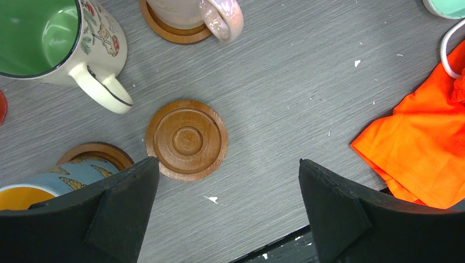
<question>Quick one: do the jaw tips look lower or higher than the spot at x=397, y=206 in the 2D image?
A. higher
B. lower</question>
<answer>A</answer>
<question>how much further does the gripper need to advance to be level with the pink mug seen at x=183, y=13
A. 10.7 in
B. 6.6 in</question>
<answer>B</answer>
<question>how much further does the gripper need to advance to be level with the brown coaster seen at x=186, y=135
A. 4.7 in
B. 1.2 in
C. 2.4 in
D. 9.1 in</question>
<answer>A</answer>
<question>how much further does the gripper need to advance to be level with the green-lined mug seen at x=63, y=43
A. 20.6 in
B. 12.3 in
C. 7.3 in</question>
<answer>C</answer>
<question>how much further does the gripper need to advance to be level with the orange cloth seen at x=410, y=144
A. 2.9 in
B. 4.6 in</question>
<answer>B</answer>
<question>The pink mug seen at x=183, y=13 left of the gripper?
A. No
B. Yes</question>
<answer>B</answer>
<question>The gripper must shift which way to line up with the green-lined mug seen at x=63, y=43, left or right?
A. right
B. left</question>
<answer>B</answer>
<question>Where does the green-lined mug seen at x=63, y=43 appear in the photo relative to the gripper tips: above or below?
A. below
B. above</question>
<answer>B</answer>
